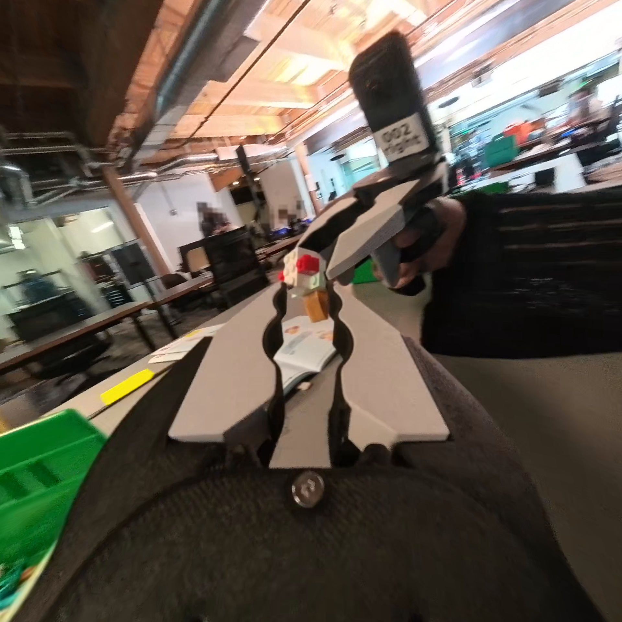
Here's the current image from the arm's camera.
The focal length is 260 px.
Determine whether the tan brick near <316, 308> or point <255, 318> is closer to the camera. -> Point <255, 318>
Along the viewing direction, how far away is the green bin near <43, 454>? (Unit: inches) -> About 7.4in
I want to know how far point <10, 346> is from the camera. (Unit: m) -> About 4.063m
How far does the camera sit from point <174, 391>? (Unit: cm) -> About 7.4cm
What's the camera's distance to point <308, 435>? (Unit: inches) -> About 8.9in
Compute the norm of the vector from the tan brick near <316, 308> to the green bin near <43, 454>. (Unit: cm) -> About 22.5cm
